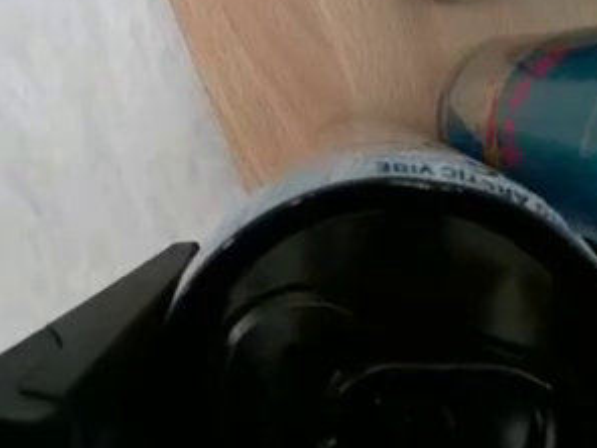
Estimate the camera's range to the point at 446,362. Report lengths in mm. Answer: 74 mm
What is the distance between the camera and the point at 569,61? Report lengths in mm. Answer: 136 mm
Using depth, how far is the point at 446,362 from the point at 196,11? Report lengths in mm. Answer: 170 mm
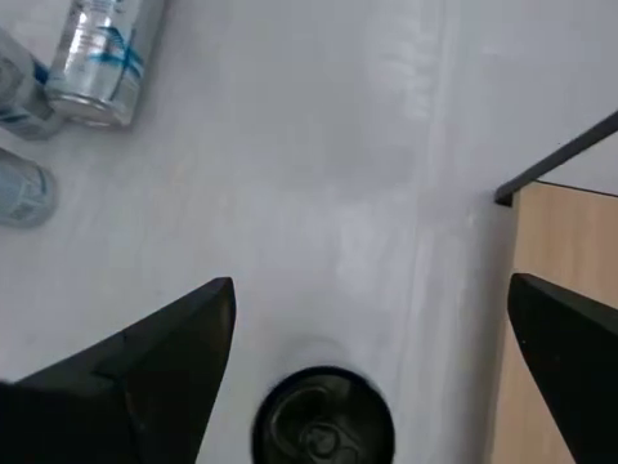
Estimate the camera's range to the point at 54,62. Report lengths in mm. Answer: 301 mm
What is the distance between the camera and the point at 487,311? Report lengths in mm. Answer: 315 mm
Using depth, how far is the point at 538,201 from the point at 489,396? Report lengths in mm. Answer: 148 mm
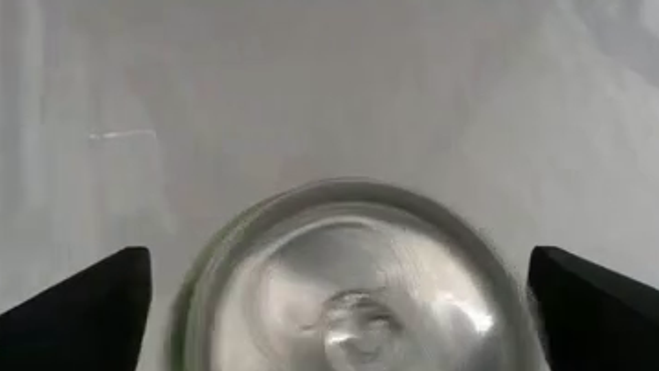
Estimate the camera's range to the point at 603,276. Report lengths in mm. Answer: 94 mm
What is the distance between the camera and the point at 184,241? Report lengths in mm. Answer: 215 mm
Using depth, how far is the point at 634,303 from the point at 584,182? Report lengths in mm. Answer: 175 mm
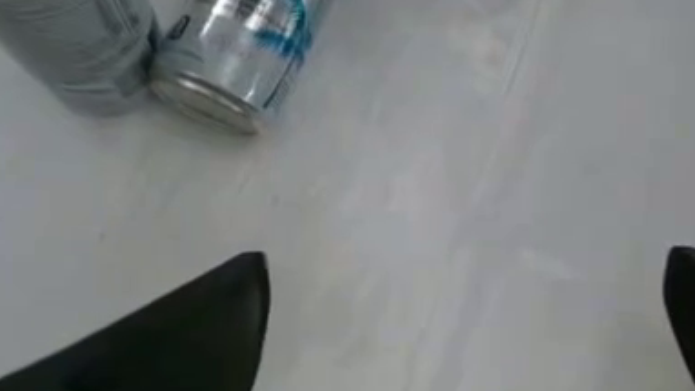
Estimate the camera's range to the point at 386,324. Report lengths in mm. Answer: 299 mm
What is the distance between the camera and the point at 381,231? Report lengths in mm. Answer: 306 mm
Using depth, how far is the point at 110,311 from the point at 381,231? Report lengths in mm. Answer: 132 mm
